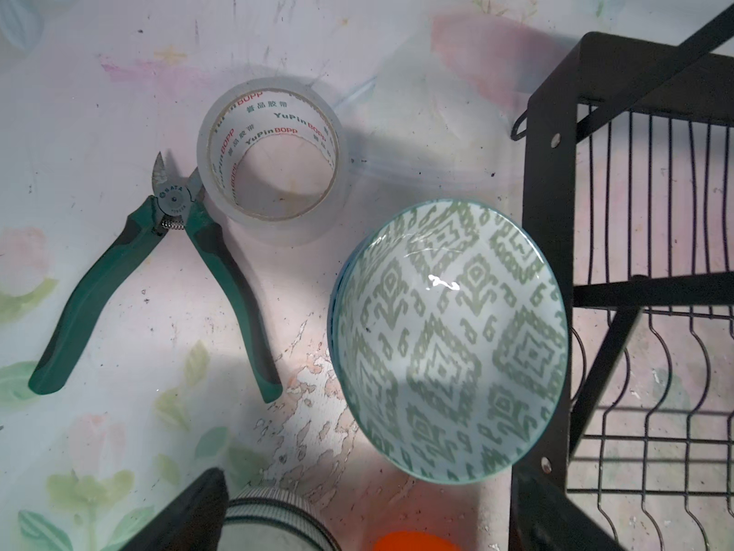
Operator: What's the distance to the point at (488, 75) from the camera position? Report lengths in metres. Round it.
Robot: 0.28 m
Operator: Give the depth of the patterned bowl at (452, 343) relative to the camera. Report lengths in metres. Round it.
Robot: 0.20 m
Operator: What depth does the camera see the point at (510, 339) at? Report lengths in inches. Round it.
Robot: 7 in
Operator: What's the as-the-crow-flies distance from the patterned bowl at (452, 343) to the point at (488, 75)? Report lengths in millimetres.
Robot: 221 mm
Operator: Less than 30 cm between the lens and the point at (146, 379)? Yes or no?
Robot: yes
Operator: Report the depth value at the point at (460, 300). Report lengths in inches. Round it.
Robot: 8 in
